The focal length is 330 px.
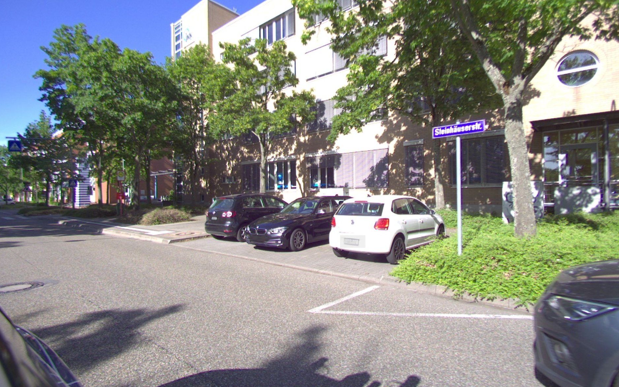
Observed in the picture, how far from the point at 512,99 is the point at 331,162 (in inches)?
613

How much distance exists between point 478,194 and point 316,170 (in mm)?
11994

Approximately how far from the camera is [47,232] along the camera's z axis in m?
16.7

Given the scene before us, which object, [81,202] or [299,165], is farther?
[81,202]

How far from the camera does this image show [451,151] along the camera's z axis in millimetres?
17110

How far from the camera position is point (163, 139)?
26.6 m

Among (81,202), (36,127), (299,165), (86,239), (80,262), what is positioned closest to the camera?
(80,262)

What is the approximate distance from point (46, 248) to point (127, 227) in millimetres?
5919

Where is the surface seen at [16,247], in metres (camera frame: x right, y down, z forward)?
(-9.55, 1.73, 10.64)

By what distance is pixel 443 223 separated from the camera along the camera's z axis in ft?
29.3

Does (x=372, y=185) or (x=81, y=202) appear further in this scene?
(x=81, y=202)

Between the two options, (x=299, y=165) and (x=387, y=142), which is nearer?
(x=387, y=142)

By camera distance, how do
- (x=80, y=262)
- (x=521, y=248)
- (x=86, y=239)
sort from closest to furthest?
(x=521, y=248) < (x=80, y=262) < (x=86, y=239)

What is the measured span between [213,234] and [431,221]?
6878 mm

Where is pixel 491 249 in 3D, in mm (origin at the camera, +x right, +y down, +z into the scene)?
(2936, 882, 5319)

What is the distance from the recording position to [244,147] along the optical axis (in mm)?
28454

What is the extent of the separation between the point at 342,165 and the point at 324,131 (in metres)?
2.90

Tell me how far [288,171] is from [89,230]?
1325 cm

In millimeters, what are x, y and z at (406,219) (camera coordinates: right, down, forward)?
(2140, 556, 7289)

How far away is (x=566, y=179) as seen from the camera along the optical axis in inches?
698

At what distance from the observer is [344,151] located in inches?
833

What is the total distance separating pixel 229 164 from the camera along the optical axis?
29854 millimetres

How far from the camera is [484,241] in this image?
5612 mm
